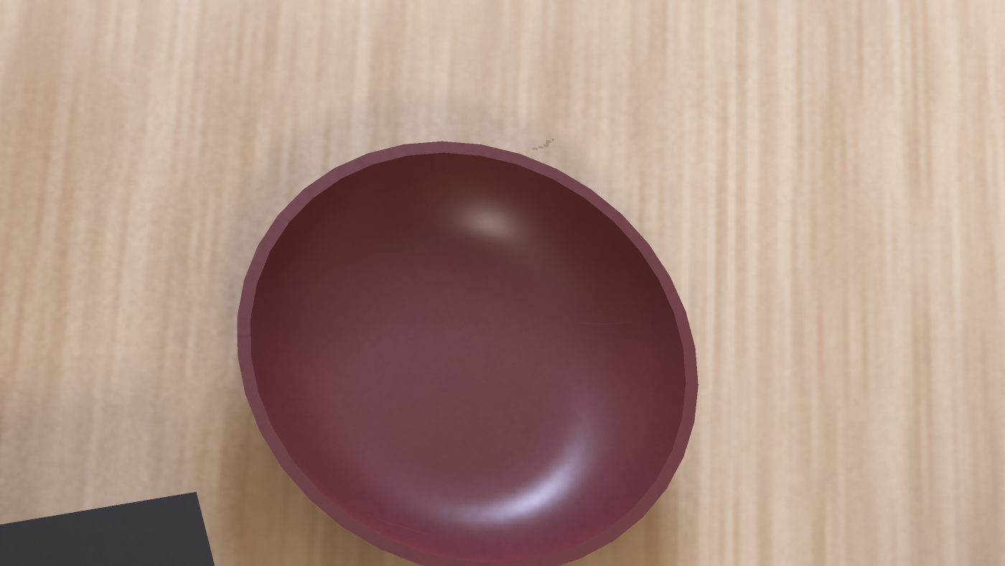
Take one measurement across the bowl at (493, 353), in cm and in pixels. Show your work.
Physical size ≈ 10.6 cm
Edge pixels: (237, 353), (695, 353)
Size in the image = 695 - 237 = 458 px
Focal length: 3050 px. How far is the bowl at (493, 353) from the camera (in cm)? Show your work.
Depth = focal length · physical size / size in the image = 3050 · 10.6 / 458 = 70.6 cm
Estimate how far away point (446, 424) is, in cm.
69.8
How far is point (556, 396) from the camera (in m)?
0.708
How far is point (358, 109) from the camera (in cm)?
73.3
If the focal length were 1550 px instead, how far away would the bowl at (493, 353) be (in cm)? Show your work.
Depth = focal length · physical size / size in the image = 1550 · 10.6 / 458 = 35.9 cm
